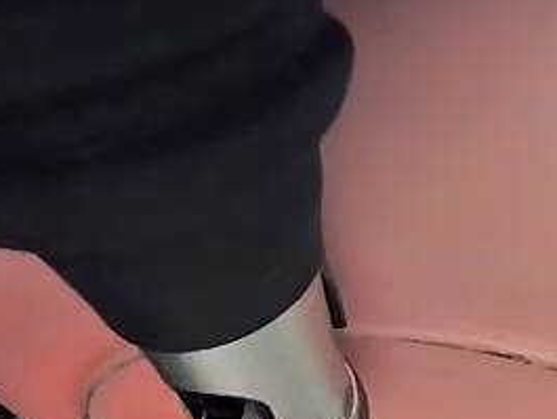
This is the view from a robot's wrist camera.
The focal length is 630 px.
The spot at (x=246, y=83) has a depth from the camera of 6.2 centimeters.
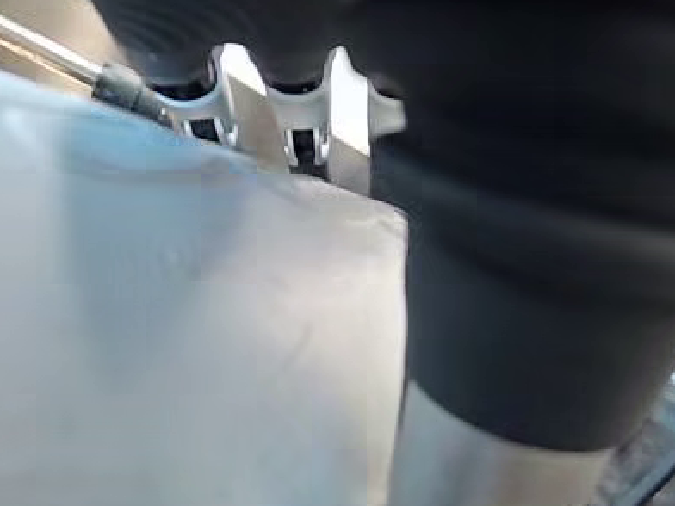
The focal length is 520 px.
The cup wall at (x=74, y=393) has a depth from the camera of 9.2 centimeters.
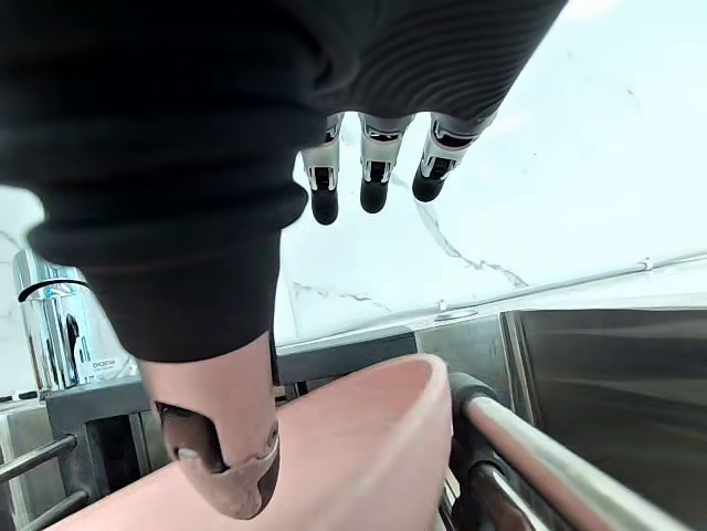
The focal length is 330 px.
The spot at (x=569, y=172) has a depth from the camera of 37.8 centimeters.
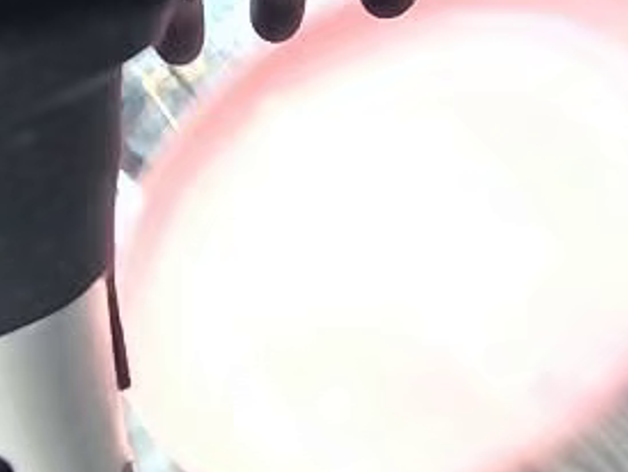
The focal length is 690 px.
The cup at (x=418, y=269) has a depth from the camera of 24.3 centimeters.
